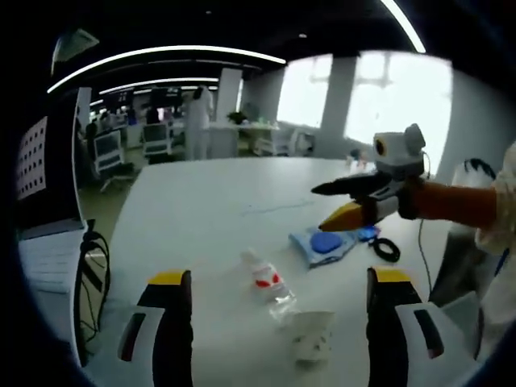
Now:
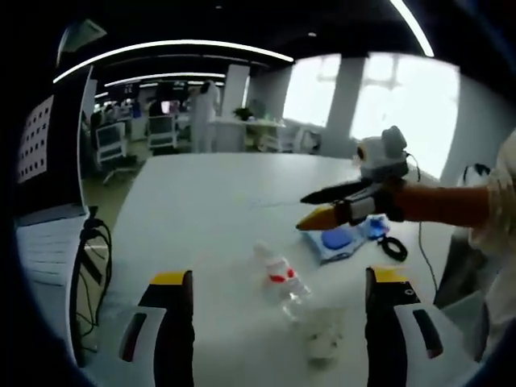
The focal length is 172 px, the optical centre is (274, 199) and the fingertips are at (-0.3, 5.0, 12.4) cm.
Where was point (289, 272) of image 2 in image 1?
[274, 278]
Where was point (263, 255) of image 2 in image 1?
[250, 261]
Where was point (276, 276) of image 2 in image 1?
[261, 281]
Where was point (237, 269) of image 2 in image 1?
[227, 275]
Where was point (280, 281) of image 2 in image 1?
[266, 286]
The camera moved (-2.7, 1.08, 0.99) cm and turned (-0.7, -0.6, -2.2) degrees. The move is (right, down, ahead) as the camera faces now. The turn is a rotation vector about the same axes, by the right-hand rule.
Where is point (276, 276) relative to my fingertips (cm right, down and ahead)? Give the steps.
Match in image 1: (261, 281)
Lens distortion: too large to triangulate
Depth ≈ 27.0 cm
Right of the camera ≈ 0.3 cm
Down from the camera ≈ 13.0 cm
From the fingertips = (right, down, depth) - fingertips = (0.3, 13.0, 27.0) - (-0.3, 5.0, 12.4) = (0.6, 8.0, 14.6) cm
If I closed now, would that point be between the fingertips? no
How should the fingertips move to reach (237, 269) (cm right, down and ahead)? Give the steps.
Match in image 1: (227, 275)
Lens distortion: too large to triangulate
Depth ≈ 32.4 cm
Right of the camera ≈ -7.5 cm
Down from the camera ≈ 14.4 cm
From the fingertips = (right, down, depth) - fingertips = (-7.5, 14.4, 32.4) - (-0.3, 5.0, 12.4) = (-7.2, 9.4, 20.0) cm
If I closed now, would that point be between the fingertips? no
